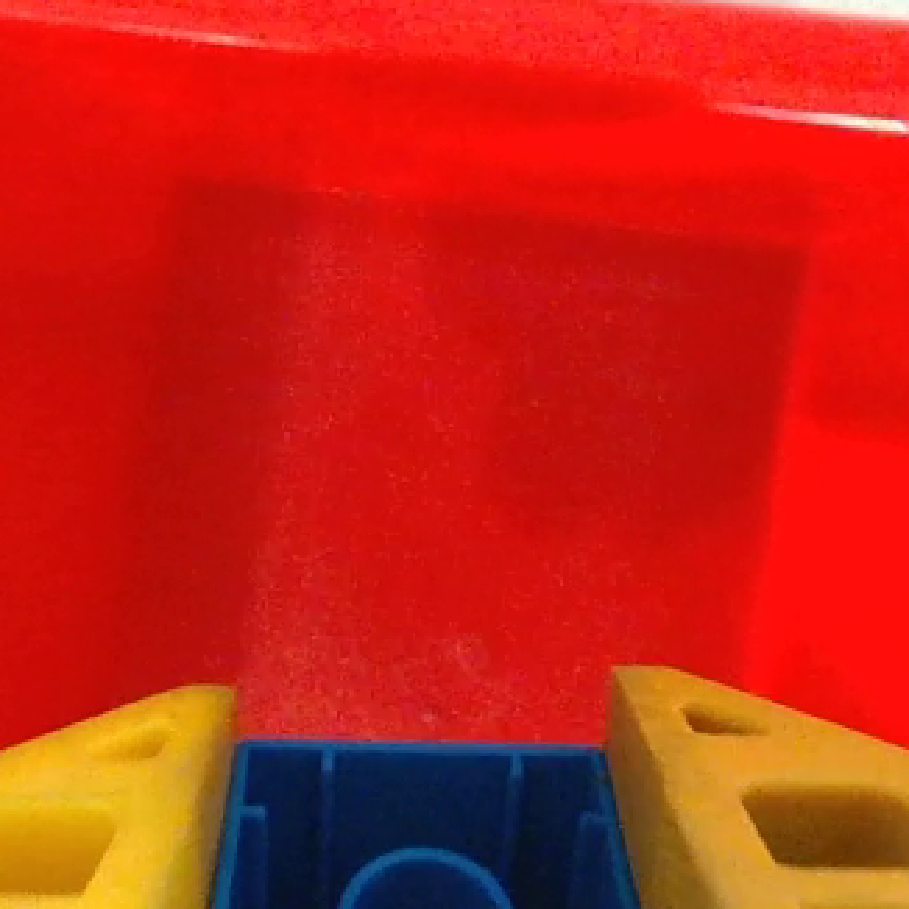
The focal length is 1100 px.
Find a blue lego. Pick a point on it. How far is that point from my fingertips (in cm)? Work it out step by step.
Where the fingertips would meet: at (420, 737), depth ≈ 9.3 cm
Blue lego: at (380, 865), depth ≈ 8.3 cm
Ahead = object depth - fingertip depth = 8.3 - 9.3 = -1.0 cm
Right of the fingertips ≈ -0.3 cm
Down from the fingertips ≈ 0.6 cm
Straight-line distance = √(ahead² + right² + down²) = √((-1.0)² + (-0.3)² + 0.6²) = 1.2 cm
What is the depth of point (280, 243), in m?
0.169
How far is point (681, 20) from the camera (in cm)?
9.2
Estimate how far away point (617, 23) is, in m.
0.092
